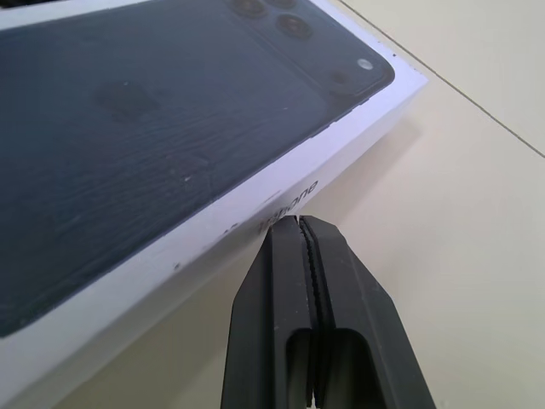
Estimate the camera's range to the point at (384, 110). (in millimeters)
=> Approximately 117 mm
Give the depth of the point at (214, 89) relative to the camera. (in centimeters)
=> Approximately 10.0 cm
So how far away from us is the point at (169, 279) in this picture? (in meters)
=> Approximately 0.072 m
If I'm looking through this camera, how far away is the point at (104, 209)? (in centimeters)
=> Approximately 7.4 cm
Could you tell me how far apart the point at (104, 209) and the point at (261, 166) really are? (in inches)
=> Approximately 1.6 in
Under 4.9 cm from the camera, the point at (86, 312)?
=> No
